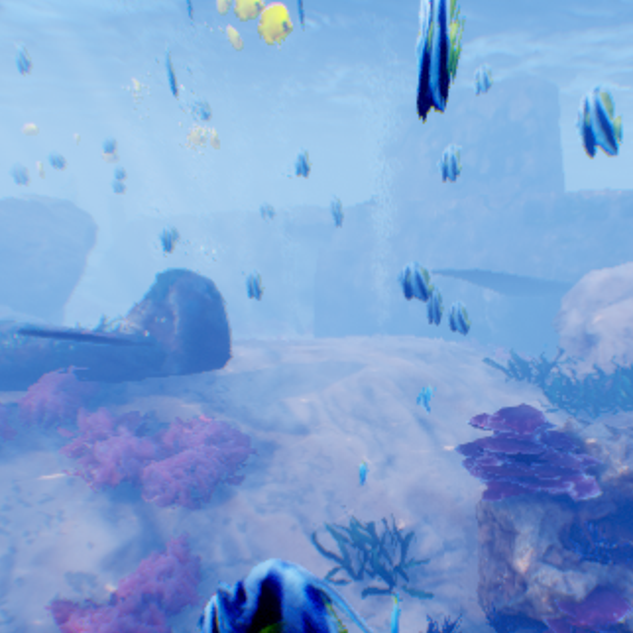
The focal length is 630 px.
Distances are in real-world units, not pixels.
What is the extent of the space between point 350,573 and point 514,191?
21031 mm

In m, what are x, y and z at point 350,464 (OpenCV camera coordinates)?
(0.65, 2.76, 11.43)

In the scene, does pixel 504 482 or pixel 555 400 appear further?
pixel 555 400

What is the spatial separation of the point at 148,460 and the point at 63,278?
17.0 metres

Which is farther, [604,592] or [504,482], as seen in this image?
[504,482]

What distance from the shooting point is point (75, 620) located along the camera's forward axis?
8308 millimetres

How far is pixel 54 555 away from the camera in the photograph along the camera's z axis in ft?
32.0

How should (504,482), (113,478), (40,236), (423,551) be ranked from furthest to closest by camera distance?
(40,236), (113,478), (423,551), (504,482)

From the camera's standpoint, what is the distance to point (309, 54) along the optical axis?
32.6 meters

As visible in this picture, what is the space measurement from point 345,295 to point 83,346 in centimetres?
1728

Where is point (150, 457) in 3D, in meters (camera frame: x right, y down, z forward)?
(-2.72, 2.45, 11.12)

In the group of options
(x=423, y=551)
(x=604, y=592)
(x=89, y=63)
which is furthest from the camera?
(x=89, y=63)

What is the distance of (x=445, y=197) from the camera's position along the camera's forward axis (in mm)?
29204

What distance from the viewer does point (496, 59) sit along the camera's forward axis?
31422 mm

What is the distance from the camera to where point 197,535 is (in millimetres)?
10280

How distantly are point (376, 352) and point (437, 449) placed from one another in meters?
4.03

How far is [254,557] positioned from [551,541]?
15.7 ft

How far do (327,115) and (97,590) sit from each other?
147ft

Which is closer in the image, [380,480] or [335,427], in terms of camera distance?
[380,480]

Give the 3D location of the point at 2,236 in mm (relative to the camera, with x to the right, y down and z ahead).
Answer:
(-10684, -2437, 25762)

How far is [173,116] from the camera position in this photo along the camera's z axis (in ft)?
179

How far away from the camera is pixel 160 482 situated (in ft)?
35.3

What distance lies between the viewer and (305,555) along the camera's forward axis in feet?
32.4
